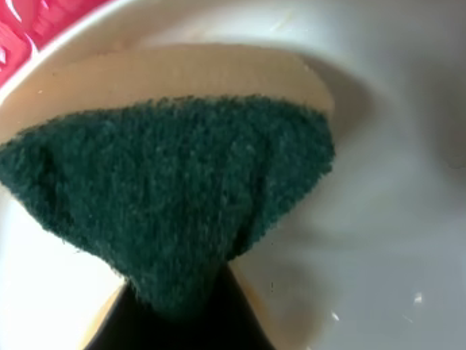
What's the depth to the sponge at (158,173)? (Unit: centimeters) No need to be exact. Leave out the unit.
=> 7
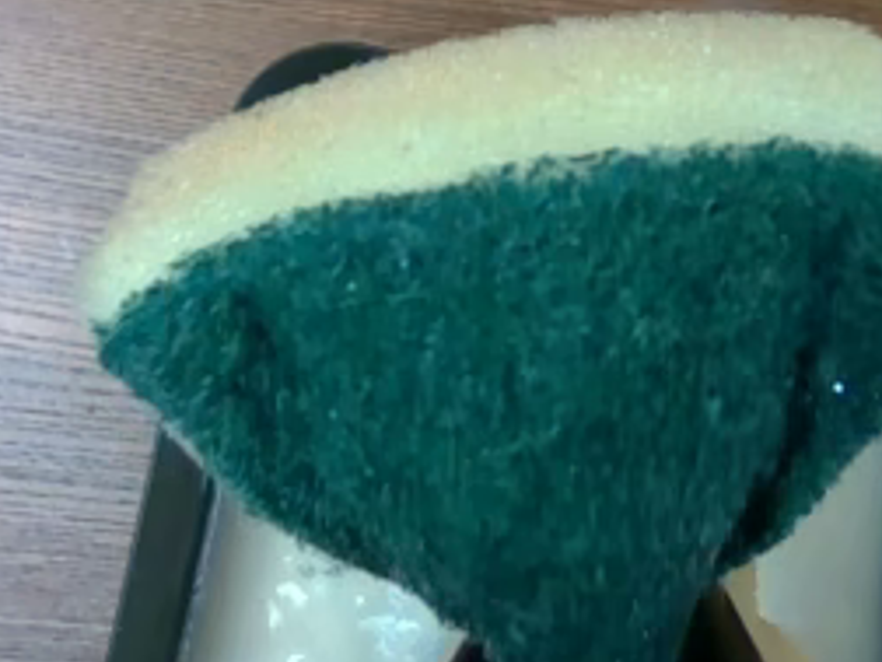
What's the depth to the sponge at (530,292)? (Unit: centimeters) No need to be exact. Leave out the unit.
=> 6
